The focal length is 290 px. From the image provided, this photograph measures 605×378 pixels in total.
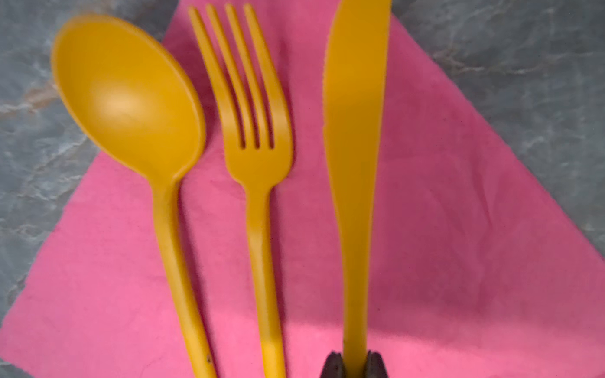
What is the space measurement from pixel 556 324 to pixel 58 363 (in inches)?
8.27

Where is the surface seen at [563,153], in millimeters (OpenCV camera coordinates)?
(81, -11, 79)

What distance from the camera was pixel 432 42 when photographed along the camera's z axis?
0.270 ft

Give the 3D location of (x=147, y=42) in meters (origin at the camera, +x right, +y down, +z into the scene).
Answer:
(-0.039, -0.035, 0.086)

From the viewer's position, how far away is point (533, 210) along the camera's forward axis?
0.082 m

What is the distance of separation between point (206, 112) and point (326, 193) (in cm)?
4.6

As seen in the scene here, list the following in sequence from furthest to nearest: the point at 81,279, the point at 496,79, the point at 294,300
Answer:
the point at 81,279 > the point at 294,300 > the point at 496,79

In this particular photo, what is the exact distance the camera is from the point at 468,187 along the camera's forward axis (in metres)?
0.086

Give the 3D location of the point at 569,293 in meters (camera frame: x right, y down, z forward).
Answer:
(0.089, 0.033, 0.082)

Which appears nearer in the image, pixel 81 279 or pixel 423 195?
pixel 423 195

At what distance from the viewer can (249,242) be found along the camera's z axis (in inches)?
4.09

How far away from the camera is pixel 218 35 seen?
9.0cm

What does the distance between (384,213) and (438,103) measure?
3.6cm

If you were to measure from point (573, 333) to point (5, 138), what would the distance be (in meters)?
0.214

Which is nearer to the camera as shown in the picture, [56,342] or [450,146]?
[450,146]

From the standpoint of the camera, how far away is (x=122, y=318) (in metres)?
0.134

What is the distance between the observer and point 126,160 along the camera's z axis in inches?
4.14

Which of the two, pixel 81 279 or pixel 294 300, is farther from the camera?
pixel 81 279

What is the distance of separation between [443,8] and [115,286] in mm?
151

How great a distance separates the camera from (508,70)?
7.8 cm

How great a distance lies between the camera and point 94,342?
142 millimetres

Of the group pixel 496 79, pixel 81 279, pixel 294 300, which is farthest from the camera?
pixel 81 279

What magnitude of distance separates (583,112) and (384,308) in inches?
3.43
